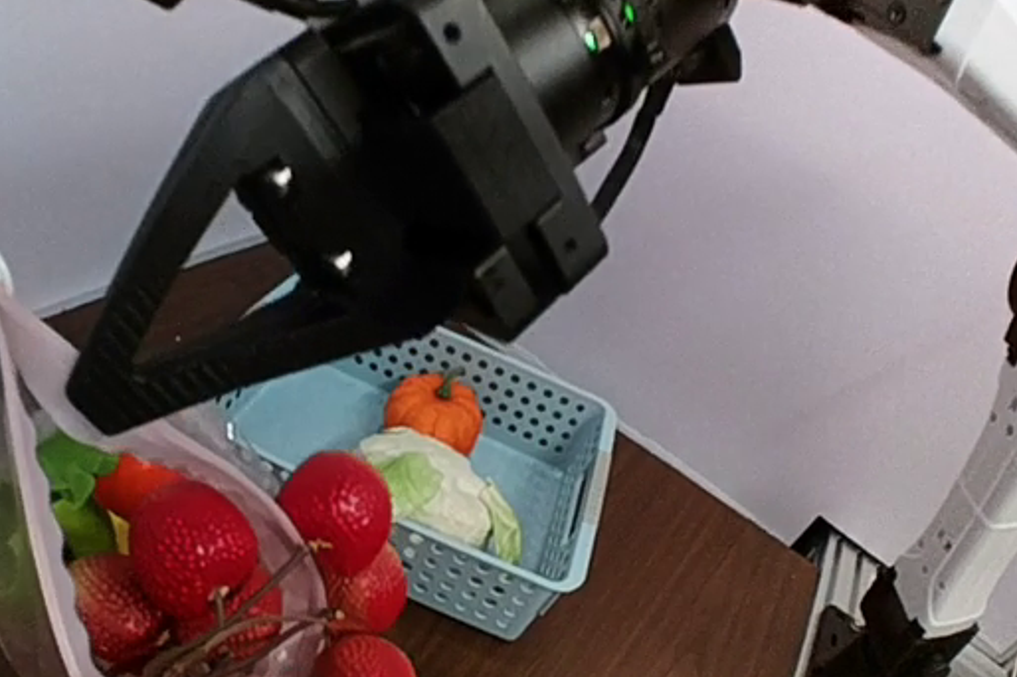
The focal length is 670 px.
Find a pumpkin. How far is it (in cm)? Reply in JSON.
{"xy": [434, 404], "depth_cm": 52.0}
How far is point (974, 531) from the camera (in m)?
0.294
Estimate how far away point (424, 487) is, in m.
0.395
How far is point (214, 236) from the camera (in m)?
0.718
